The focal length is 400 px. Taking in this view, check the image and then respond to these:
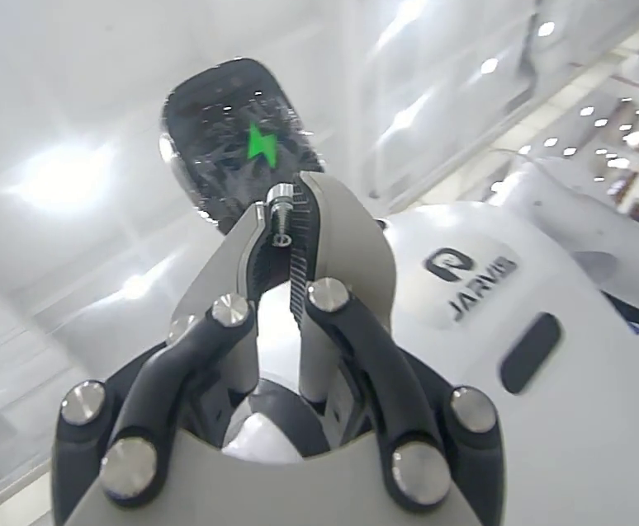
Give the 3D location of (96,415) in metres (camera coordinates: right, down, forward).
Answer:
(-0.040, 0.028, 0.070)

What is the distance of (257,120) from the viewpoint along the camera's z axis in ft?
1.343

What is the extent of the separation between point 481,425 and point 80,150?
4.185m

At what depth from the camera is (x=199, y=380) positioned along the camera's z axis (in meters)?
0.079

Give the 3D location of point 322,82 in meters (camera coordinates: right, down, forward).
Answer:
(0.092, -2.013, 4.180)

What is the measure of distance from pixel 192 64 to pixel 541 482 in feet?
13.087

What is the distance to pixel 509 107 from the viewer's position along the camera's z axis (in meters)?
5.864

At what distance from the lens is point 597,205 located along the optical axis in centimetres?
45.6

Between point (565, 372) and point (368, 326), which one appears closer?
point (368, 326)

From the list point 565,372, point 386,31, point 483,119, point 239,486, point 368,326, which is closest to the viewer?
point 239,486

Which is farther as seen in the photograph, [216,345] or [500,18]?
[500,18]

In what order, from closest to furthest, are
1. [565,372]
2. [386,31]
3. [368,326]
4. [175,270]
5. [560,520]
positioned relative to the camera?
[368,326]
[560,520]
[565,372]
[386,31]
[175,270]

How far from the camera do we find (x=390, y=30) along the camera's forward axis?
405.1cm

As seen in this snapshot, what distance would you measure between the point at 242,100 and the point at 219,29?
3672mm

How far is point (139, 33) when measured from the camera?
3057 mm

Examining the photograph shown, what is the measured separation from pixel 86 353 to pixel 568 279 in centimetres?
531.2

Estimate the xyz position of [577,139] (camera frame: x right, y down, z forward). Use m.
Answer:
(3.894, -1.871, 6.132)

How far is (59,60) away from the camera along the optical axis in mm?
2885

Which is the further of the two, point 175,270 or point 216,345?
point 175,270

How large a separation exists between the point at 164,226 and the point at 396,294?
4367 millimetres

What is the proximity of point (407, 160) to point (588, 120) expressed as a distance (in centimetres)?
286.2

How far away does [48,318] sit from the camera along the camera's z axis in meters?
4.194

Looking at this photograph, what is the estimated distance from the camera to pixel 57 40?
2.790 meters
